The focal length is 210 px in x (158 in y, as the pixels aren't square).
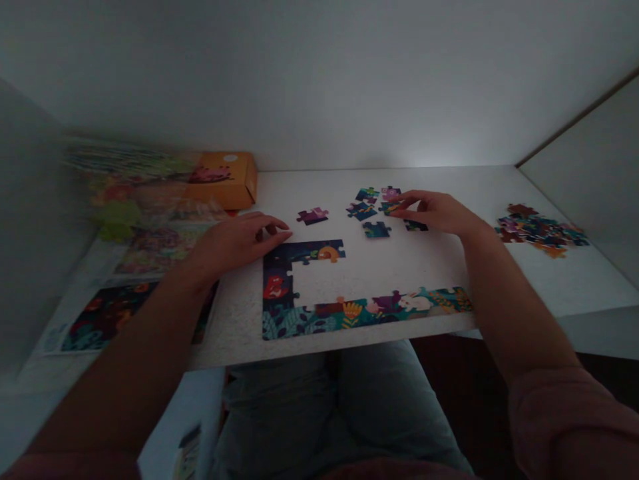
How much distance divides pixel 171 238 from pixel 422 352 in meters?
1.006

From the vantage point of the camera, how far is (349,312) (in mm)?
298

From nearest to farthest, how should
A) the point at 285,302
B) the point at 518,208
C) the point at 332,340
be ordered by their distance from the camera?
the point at 332,340, the point at 285,302, the point at 518,208

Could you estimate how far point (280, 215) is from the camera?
39.9 cm

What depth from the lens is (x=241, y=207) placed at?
1.275 feet

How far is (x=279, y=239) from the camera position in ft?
1.087

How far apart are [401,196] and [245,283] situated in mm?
321

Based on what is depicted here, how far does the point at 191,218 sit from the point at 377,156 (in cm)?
40.8

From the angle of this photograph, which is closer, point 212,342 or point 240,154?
point 212,342

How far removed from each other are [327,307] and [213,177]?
336 mm

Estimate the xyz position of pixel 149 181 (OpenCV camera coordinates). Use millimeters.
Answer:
(-257, -119, 343)

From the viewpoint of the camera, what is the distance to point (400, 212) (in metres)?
0.338

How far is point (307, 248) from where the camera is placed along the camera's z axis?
1.168 ft

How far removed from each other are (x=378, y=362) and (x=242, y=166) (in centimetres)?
54.7

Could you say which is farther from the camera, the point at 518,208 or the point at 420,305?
the point at 518,208

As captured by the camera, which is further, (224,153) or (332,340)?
(224,153)

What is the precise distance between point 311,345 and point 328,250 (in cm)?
17.8

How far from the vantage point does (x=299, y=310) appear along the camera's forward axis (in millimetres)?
304

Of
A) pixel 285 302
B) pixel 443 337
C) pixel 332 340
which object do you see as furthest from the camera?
pixel 443 337

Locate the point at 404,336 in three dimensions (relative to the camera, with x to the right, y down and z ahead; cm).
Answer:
(12.1, 18.0, 28.2)

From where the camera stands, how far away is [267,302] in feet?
1.026

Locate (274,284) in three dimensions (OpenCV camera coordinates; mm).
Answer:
(-67, 89, 325)

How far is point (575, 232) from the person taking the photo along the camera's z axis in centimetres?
35.5
